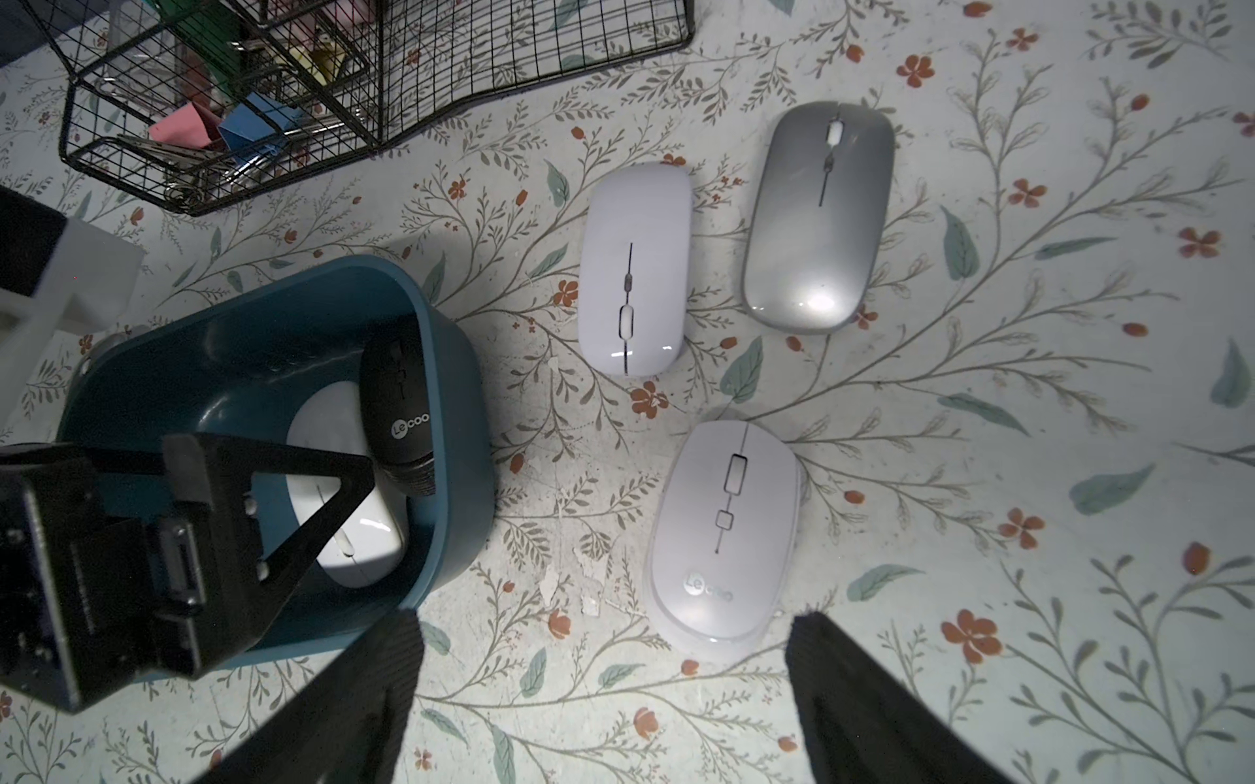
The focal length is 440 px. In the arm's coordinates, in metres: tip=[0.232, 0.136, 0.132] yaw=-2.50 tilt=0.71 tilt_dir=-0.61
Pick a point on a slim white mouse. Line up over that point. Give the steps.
Slim white mouse: pixel (725, 526)
Spot straight below the gripper: (671, 560)
Gap right in the picture ≈ 0.023 m
Gap up in the picture ≈ 0.014 m
Picture right, in the arm's axes = (cos(yaw), sin(yaw)) = (cos(-2.50), sin(-2.50)) = (-0.801, -0.598)
Picture up, in the arm's axes = (-sin(yaw), cos(yaw)) = (0.598, -0.801)
Move = gap right * picture right + gap up * picture up = 0.023 * (-0.801, -0.598) + 0.014 * (0.598, -0.801) = (-0.010, -0.025) m
Target = tip + move = (0.232, 0.136) + (-0.010, -0.025) = (0.222, 0.111) m
Distance to move = sqrt((-0.010)^2 + (-0.025)^2) = 0.027 m
Lined up before moving (within 0.02 m)? 0.027 >= 0.02, so no
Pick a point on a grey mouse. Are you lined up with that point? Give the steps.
Grey mouse: pixel (817, 227)
Spot straight below the gripper: (671, 560)
Gap right in the picture ≈ 0.070 m
Gap up in the picture ≈ 0.140 m
Picture right, in the arm's axes = (cos(yaw), sin(yaw)) = (cos(-2.50), sin(-2.50)) = (-0.801, -0.598)
Picture up, in the arm's axes = (-sin(yaw), cos(yaw)) = (0.598, -0.801)
Move = gap right * picture right + gap up * picture up = 0.070 * (-0.801, -0.598) + 0.140 * (0.598, -0.801) = (0.028, -0.154) m
Target = tip + move = (0.232, 0.136) + (0.028, -0.154) = (0.260, -0.018) m
Distance to move = sqrt(0.028^2 + (-0.154)^2) = 0.157 m
Lined up (within 0.02 m)? 0.157 >= 0.02, so no
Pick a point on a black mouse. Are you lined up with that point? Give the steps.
Black mouse: pixel (394, 377)
Spot straight below the gripper: (671, 560)
Gap right in the picture ≈ -0.150 m
Gap up in the picture ≈ 0.082 m
Picture right, in the arm's axes = (cos(yaw), sin(yaw)) = (cos(-2.50), sin(-2.50)) = (-0.801, -0.598)
Picture up, in the arm's axes = (-sin(yaw), cos(yaw)) = (0.598, -0.801)
Move = gap right * picture right + gap up * picture up = -0.150 * (-0.801, -0.598) + 0.082 * (0.598, -0.801) = (0.169, 0.024) m
Target = tip + move = (0.232, 0.136) + (0.169, 0.024) = (0.401, 0.160) m
Distance to move = sqrt(0.169^2 + 0.024^2) = 0.171 m
Lined up (within 0.02 m)? 0.171 >= 0.02, so no
